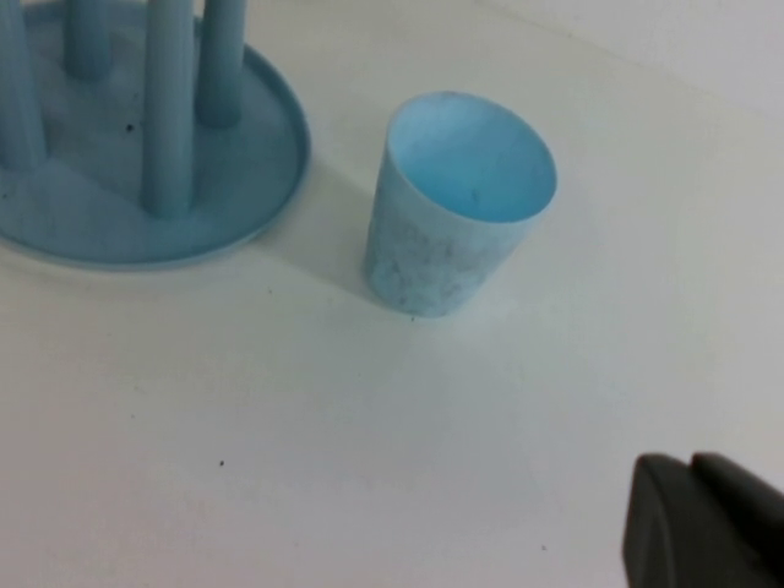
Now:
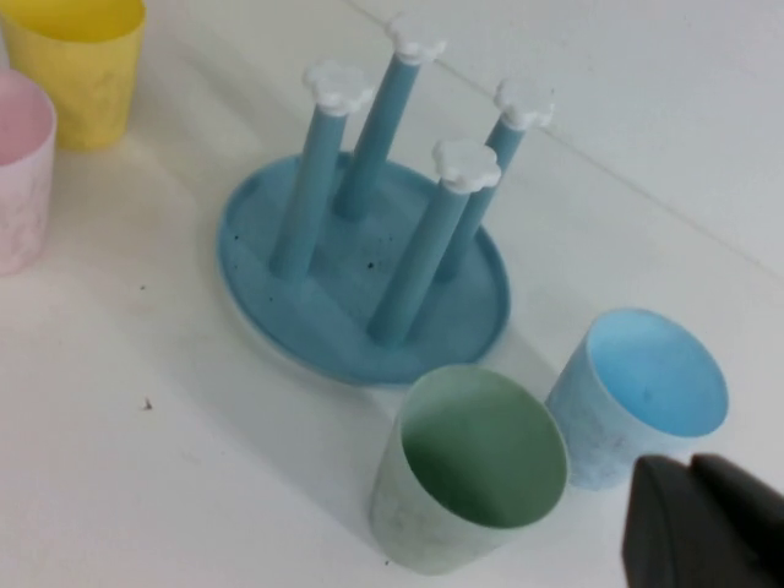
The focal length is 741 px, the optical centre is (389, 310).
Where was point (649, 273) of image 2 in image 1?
[460, 68]
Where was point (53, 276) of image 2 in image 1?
out of view
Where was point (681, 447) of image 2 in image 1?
[515, 234]
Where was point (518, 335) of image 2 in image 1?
[327, 166]
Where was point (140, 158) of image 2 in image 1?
out of view
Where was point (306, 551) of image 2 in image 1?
[123, 475]
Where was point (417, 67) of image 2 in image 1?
out of view
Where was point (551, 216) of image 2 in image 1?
[339, 27]
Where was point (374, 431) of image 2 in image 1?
[178, 318]
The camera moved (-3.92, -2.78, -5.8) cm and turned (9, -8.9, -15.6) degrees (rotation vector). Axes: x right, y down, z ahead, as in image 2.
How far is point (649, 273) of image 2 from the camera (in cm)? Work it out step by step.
In image 1: (460, 68)
Lens distortion: small
Without the rotation = (460, 68) rotated by (-9, 8.9, 15.6) degrees = (620, 228)
Parallax in y = 228 - 273 = -45 px
Pixels from centre = 228 - 310 = -82 px
Depth = (focal length · move down - pixels from centre · move ahead) / parallax = (741 · (-2.78) - (-82) · (-5.8)) / (-45) = (-2059.98 - 475.6) / (-45) = -2535.58 / (-45) = 56.3 cm
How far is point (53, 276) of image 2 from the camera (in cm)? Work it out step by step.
In image 1: out of view, so can't triangulate
Depth by eye ≈ 39.9 cm
